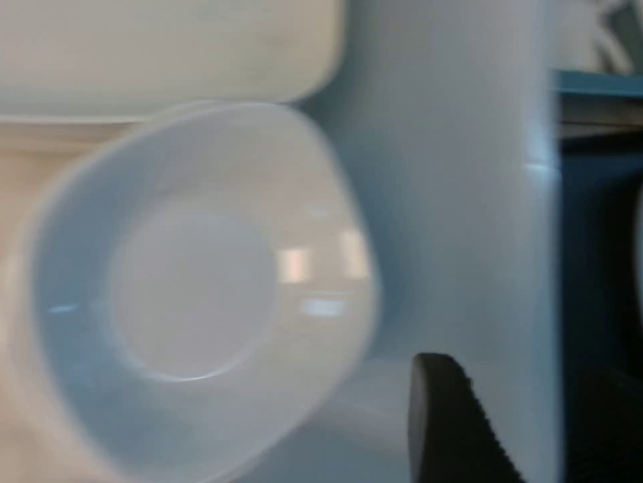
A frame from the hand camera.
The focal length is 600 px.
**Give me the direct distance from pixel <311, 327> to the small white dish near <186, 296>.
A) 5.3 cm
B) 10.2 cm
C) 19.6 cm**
A) 5.3 cm

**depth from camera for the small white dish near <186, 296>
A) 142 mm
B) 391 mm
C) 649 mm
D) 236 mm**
D) 236 mm

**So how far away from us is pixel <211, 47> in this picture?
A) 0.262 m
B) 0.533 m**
A) 0.262 m

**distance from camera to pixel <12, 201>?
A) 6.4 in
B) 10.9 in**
B) 10.9 in

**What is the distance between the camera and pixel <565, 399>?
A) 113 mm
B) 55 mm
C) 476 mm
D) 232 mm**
C) 476 mm

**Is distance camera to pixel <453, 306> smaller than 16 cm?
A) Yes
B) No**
B) No

